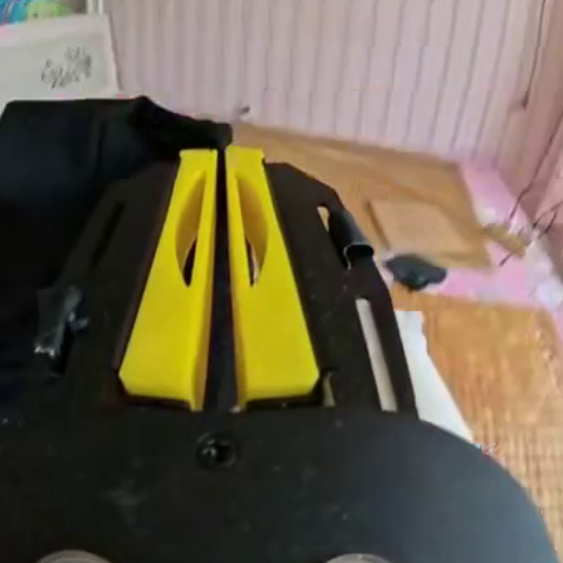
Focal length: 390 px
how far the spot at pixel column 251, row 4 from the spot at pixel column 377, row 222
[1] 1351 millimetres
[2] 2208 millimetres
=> 1
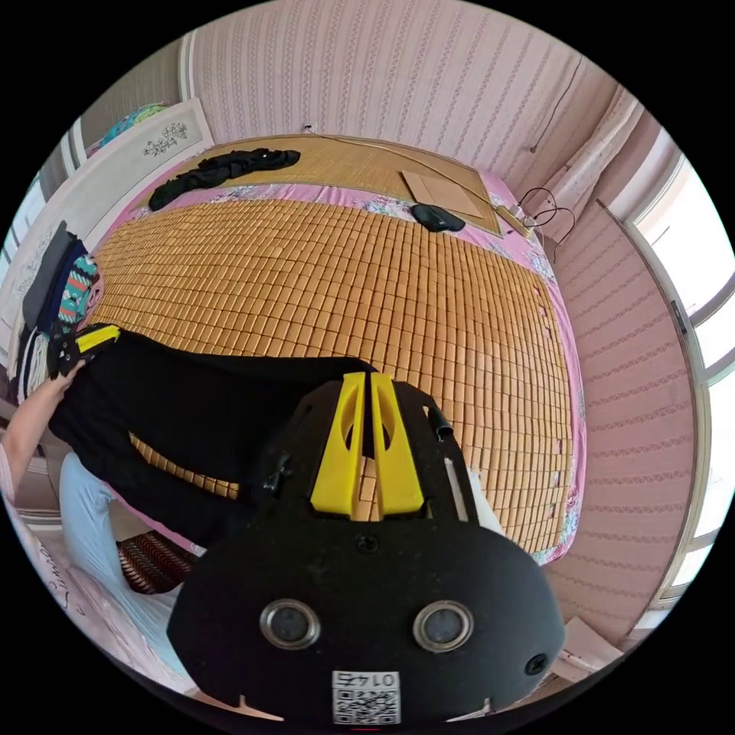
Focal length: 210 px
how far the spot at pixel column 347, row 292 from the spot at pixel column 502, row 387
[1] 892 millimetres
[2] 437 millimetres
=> 2
